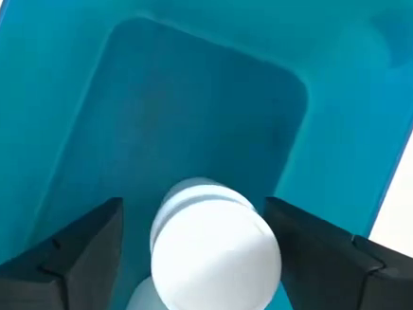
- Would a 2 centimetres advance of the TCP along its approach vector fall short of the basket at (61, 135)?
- yes
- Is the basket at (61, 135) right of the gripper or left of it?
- Left, that's it.
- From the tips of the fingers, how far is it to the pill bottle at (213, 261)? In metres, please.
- I estimate 0.026 metres.
